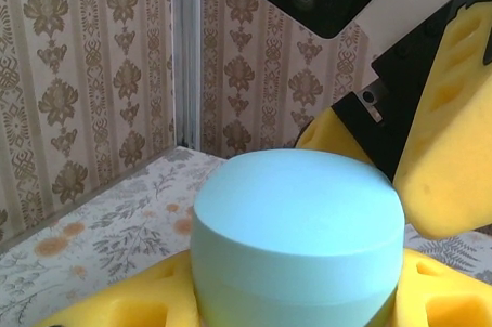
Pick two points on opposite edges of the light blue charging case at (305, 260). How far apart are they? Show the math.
Actual size ≈ 3.7 cm
Edge pixels: (191, 250), (399, 269)
Apparent size = √((399 − 191)² + (269 − 250)²) = 209 px
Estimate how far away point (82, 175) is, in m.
0.700
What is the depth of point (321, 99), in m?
0.781
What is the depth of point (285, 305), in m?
0.067
